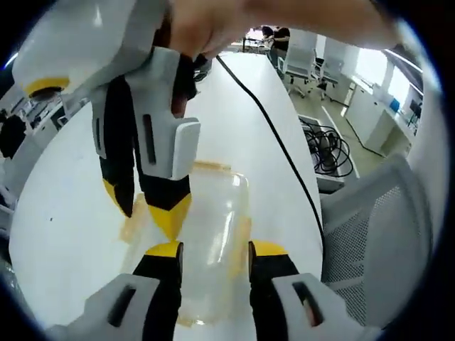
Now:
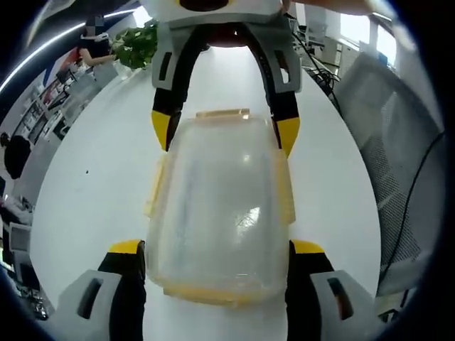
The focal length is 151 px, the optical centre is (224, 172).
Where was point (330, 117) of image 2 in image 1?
[302, 250]
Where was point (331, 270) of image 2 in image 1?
on the gripper
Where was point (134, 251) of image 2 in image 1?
on the gripper
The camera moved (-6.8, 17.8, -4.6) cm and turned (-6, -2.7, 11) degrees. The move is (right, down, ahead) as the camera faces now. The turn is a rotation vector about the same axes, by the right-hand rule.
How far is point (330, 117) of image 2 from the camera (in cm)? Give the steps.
Same point in image 1: (302, 250)
Lens distortion: too large to triangulate
Depth by eye ≈ 22.8 cm
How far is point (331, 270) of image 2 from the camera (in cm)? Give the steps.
Same point in image 1: it moves with the camera, so can't triangulate
Depth by eye ≈ 5.6 cm
